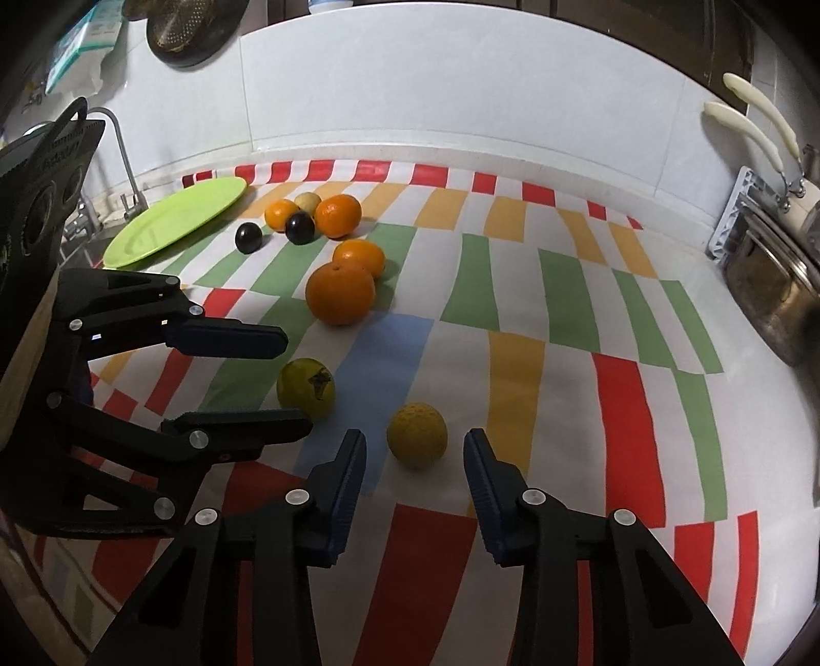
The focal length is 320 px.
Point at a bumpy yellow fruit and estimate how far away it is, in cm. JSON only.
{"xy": [416, 436], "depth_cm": 12.0}
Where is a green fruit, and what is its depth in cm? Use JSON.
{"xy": [306, 390], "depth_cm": 13.1}
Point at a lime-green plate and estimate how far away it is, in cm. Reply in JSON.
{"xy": [177, 218], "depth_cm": 30.4}
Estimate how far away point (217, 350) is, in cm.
12.3
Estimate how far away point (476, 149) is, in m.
0.322
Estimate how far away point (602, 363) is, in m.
0.171
